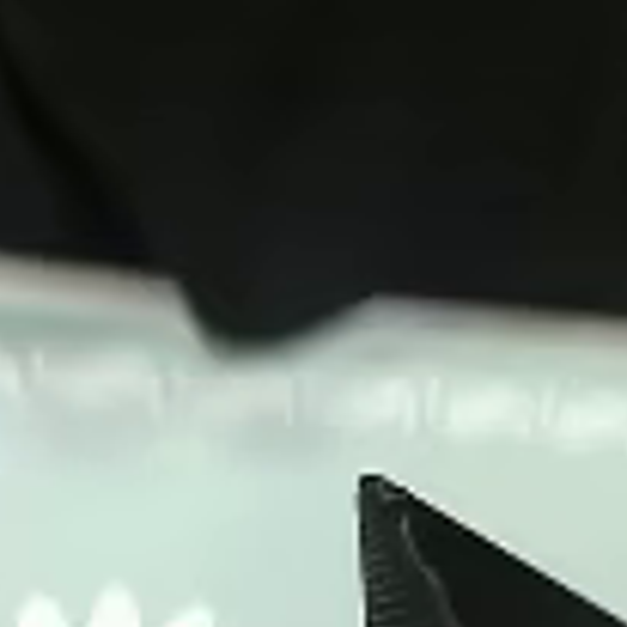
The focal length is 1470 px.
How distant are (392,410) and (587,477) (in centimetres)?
6.1

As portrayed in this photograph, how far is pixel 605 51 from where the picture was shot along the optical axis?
1.262 feet

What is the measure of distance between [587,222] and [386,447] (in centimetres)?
8.0

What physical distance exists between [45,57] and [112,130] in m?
0.022

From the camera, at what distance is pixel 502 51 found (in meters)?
0.372

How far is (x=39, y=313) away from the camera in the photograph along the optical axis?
32.8 centimetres

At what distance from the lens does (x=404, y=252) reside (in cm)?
36.6

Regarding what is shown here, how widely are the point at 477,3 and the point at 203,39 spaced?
7.3cm

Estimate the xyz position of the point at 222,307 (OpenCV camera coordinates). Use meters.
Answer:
(-0.022, -0.001, 0.346)

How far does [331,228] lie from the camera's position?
357mm

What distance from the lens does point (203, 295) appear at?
34.4cm

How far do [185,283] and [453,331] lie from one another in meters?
0.073

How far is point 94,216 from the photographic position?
13.04 inches

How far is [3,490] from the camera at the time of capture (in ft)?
1.068

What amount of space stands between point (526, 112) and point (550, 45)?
0.018 metres

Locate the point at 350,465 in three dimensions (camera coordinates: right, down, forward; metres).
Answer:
(0.009, 0.038, 0.363)

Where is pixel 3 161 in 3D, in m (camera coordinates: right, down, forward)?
(-0.069, -0.034, 0.321)

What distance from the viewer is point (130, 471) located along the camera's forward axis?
33.9 centimetres
